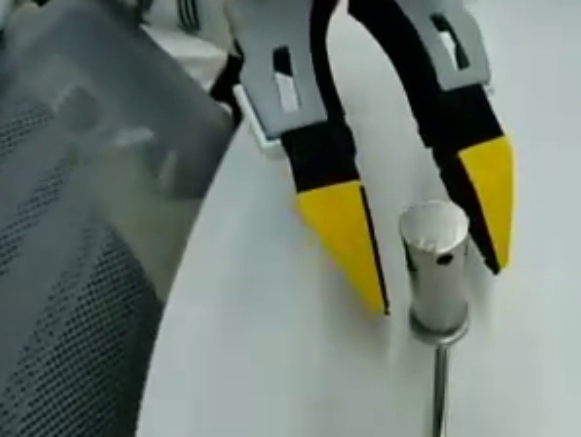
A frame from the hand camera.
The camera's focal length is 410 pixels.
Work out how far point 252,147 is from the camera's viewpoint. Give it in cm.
About 27.2 centimeters.
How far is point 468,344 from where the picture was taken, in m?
It's about 0.147 meters away.
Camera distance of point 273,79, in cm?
Close to 13.8 centimeters.
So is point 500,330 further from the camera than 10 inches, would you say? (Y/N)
N
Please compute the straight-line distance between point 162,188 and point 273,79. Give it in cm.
About 15.5 centimeters apart.
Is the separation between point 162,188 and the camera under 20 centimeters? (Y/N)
N
